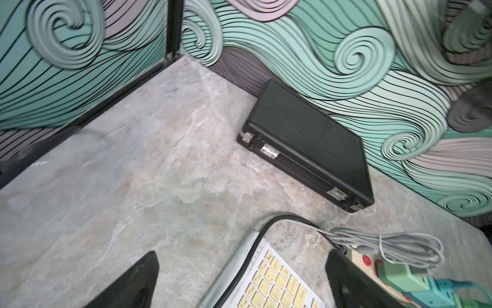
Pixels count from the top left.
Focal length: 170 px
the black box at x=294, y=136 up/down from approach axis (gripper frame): 3.5 cm down
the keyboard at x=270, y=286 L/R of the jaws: Right
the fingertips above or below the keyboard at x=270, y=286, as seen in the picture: Above
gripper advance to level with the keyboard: 7.9 cm
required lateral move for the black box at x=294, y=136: Right
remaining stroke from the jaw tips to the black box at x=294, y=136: 26.9 cm
